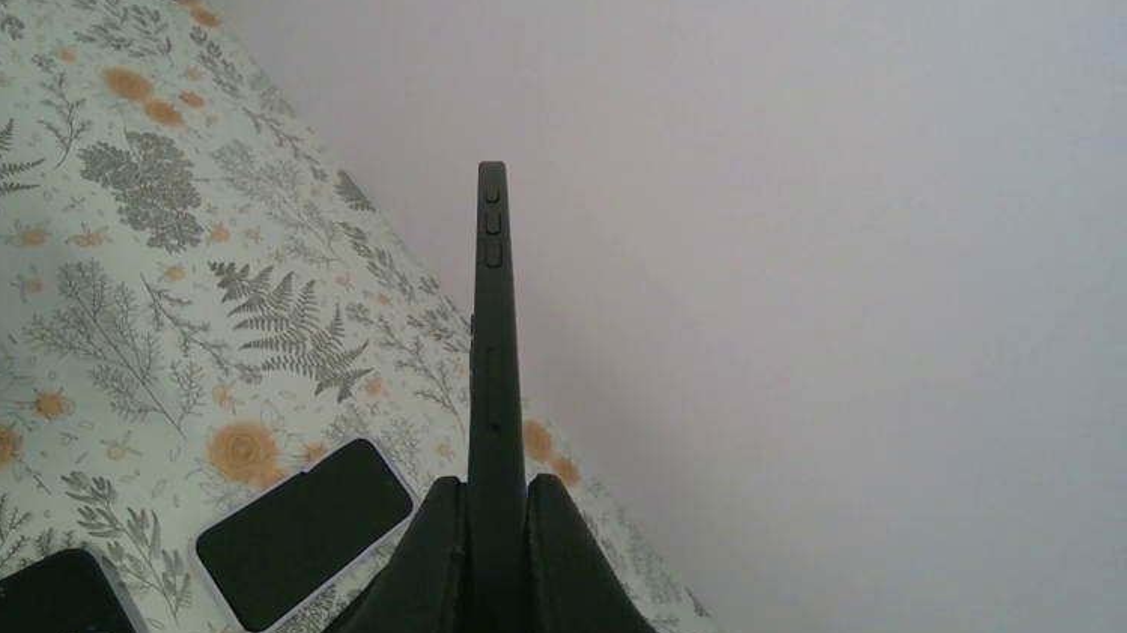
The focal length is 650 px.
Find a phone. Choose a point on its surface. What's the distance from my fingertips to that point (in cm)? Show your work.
Where the fingertips would meet: pixel (504, 516), depth ≈ 9.5 cm
Phone: pixel (283, 545), depth ≈ 41.3 cm
Ahead = object depth − fingertip depth = 41.3 − 9.5 = 31.8 cm
Right of the fingertips ≈ -13.6 cm
Down from the fingertips ≈ 13.2 cm
Straight-line distance = √(ahead² + right² + down²) = √(31.8² + (-13.6)² + 13.2²) = 37.0 cm
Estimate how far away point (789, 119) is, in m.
0.429
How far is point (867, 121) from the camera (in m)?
0.405
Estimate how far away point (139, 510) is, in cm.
39.0
